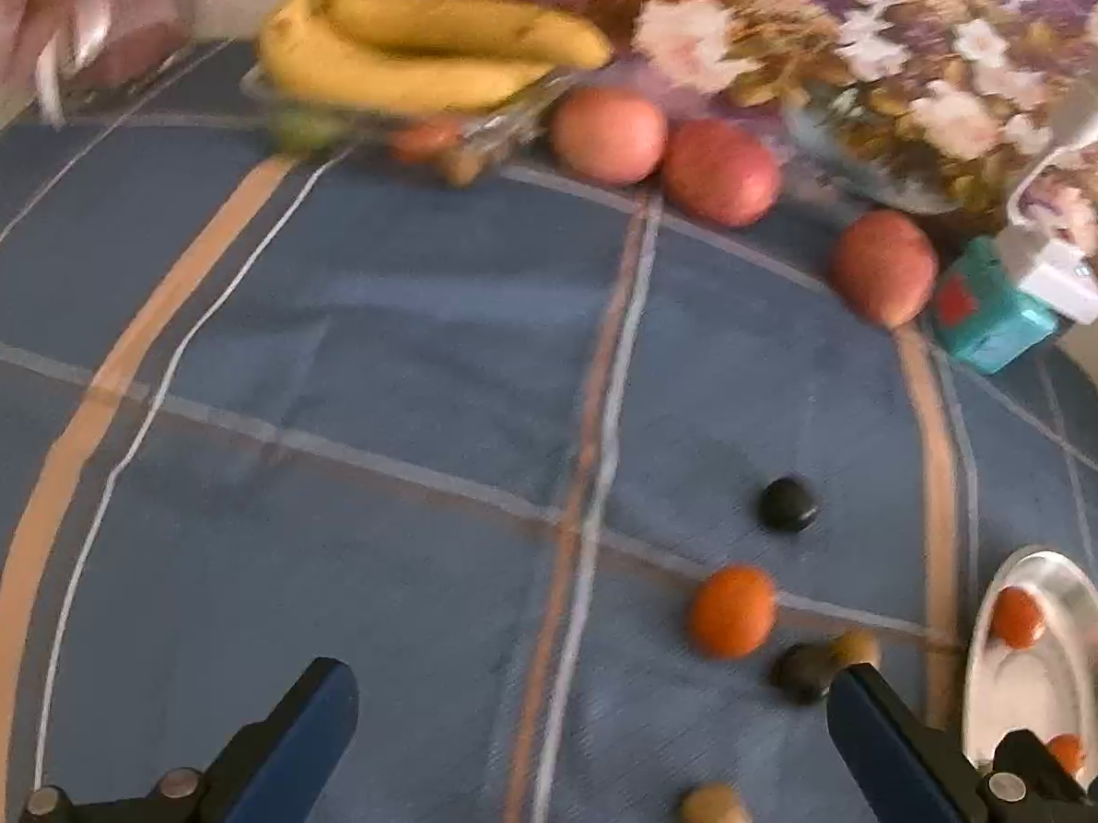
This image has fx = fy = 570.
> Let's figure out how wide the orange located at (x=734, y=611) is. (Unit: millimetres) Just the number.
32
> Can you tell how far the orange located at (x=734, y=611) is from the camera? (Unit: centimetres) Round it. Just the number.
19
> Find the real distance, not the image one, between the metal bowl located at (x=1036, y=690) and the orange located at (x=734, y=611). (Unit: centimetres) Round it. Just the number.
26
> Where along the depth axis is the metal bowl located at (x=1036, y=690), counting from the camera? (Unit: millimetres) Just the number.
259
